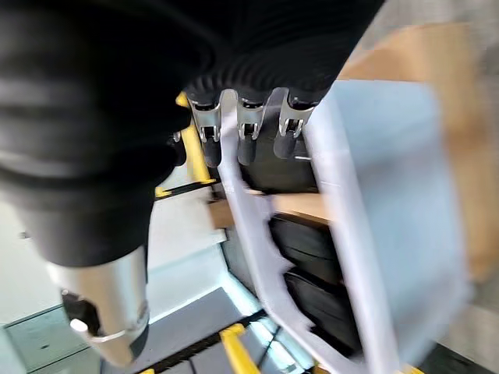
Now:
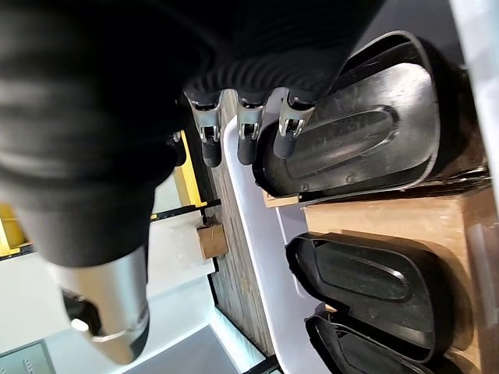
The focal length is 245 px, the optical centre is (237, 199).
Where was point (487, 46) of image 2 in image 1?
[342, 166]
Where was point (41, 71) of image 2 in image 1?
on the gripper
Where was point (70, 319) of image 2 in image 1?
on the gripper
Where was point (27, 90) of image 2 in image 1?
on the gripper
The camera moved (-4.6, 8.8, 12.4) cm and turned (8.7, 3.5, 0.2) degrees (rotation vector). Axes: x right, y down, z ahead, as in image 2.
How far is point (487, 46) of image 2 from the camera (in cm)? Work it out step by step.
Same point in image 1: (342, 166)
Lens distortion: too large to triangulate
Depth ≈ 13.0 cm
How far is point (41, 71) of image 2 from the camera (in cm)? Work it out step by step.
Same point in image 1: it moves with the camera, so can't triangulate
Depth ≈ 4.1 cm
